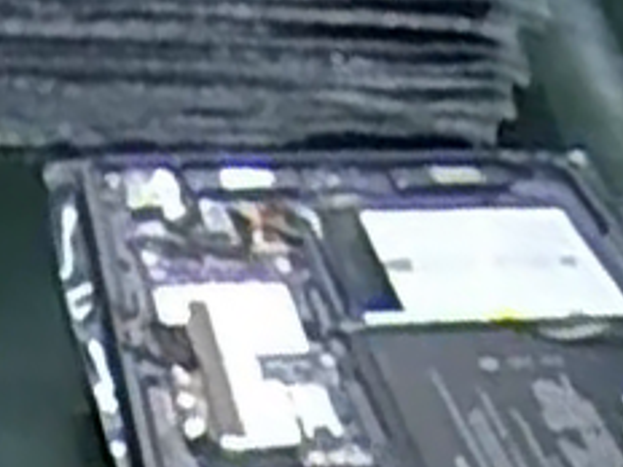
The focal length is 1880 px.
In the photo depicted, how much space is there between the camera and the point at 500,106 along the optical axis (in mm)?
781

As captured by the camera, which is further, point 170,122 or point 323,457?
point 170,122

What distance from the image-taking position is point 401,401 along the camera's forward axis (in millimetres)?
506

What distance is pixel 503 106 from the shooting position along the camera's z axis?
0.781 m

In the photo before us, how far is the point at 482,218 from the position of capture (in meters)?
0.619

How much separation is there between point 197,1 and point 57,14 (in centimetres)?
5.6

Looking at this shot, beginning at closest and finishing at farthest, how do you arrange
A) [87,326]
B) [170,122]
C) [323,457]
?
[323,457]
[87,326]
[170,122]

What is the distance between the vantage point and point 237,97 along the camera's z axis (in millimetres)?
782

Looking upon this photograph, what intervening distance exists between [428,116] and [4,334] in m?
0.224

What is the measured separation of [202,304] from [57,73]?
246 millimetres

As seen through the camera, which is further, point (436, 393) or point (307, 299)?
point (307, 299)

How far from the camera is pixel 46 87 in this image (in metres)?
0.762

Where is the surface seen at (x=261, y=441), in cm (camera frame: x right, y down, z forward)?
(-1.3, 5.3, 48.7)

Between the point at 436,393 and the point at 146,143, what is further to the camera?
the point at 146,143

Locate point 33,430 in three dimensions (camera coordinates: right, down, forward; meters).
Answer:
(-0.083, 0.059, 0.569)

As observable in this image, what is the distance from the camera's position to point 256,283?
564 mm

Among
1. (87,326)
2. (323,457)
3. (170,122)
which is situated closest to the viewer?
(323,457)

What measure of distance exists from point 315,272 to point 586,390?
10.1 cm

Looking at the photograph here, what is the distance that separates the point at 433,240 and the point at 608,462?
143mm

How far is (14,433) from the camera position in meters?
0.570

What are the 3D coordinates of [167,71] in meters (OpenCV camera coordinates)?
(-0.059, -0.067, 0.783)

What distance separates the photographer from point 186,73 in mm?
783

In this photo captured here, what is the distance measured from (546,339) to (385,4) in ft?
0.849
